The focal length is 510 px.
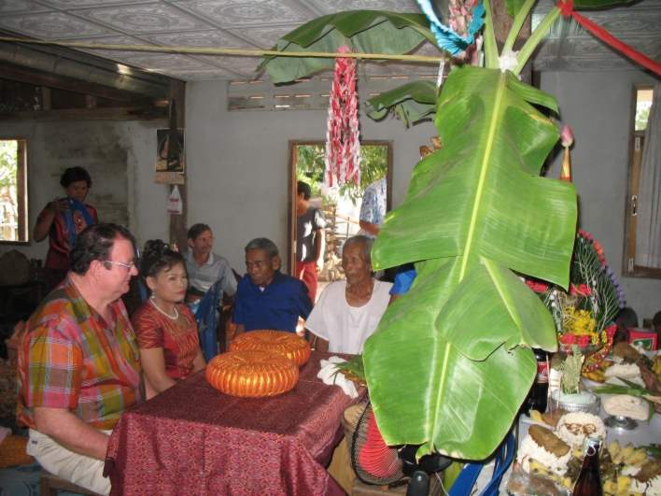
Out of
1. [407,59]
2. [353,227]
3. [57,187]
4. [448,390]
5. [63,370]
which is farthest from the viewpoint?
[353,227]

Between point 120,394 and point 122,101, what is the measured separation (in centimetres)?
526

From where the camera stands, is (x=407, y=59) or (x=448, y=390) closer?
(x=448, y=390)

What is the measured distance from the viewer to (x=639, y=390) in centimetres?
235

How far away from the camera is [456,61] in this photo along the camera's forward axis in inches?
59.7

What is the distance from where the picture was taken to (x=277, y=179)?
20.3ft

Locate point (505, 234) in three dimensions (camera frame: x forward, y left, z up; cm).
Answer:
(110, -38, 3)

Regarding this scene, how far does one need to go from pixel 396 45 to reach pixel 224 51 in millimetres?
1075

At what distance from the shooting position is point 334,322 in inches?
143

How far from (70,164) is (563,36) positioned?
6210mm

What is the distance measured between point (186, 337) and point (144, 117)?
4.36m

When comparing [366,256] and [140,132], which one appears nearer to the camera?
[366,256]

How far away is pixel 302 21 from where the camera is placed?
3.91 m

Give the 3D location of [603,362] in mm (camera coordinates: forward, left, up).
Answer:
(2787, -1482, -623)

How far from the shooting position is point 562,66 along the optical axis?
509 cm

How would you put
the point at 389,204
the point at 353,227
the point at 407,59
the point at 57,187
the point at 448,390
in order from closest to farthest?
the point at 448,390, the point at 407,59, the point at 389,204, the point at 57,187, the point at 353,227

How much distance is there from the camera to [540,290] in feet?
6.64

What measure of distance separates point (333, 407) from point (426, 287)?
3.77ft

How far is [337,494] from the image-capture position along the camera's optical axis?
1994mm

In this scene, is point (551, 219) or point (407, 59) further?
point (407, 59)

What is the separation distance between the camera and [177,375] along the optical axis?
299cm

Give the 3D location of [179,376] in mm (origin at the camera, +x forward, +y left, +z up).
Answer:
(3002, 881, -753)

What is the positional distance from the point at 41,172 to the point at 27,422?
5.84m
